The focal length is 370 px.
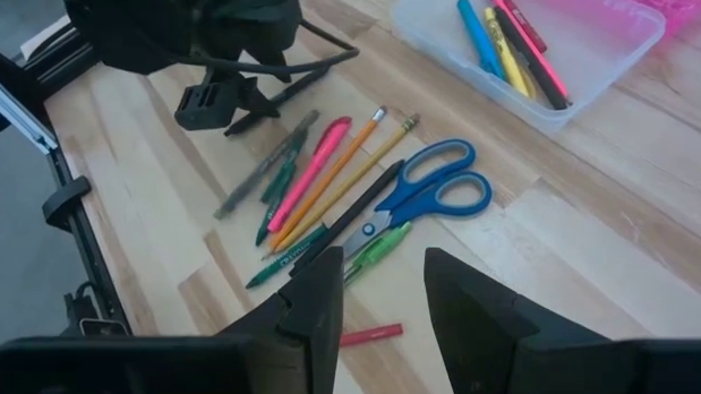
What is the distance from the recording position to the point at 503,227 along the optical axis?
29.7cm

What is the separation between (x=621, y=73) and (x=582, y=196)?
0.357 feet

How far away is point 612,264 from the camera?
0.875 ft

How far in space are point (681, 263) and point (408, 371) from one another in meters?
0.208

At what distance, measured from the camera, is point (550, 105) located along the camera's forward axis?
1.082 ft

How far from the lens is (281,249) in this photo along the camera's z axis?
33.4 centimetres

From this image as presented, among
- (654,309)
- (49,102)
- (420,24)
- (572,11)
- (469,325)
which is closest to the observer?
(469,325)

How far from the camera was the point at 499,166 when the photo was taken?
320mm

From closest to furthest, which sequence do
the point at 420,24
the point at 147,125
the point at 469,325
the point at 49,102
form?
the point at 469,325 < the point at 420,24 < the point at 147,125 < the point at 49,102

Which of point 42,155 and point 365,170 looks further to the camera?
point 42,155

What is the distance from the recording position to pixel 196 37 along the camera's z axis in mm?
258

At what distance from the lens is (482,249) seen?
0.293m

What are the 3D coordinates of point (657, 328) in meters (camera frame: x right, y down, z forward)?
(0.206, 0.089, 0.244)

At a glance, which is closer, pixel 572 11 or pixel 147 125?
pixel 572 11

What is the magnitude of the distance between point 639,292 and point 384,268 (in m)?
0.182

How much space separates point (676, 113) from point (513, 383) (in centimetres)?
35.9

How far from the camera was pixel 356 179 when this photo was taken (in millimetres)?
347

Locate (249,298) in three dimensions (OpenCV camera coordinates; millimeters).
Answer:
(-89, 89, 322)

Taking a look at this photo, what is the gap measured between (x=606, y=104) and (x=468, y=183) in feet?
0.466

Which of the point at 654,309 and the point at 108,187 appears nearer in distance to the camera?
the point at 654,309

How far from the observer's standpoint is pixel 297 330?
0.060m

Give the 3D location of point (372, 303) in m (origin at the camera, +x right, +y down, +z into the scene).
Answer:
(0.017, 0.086, 0.295)

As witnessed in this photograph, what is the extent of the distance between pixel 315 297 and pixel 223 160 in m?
0.357
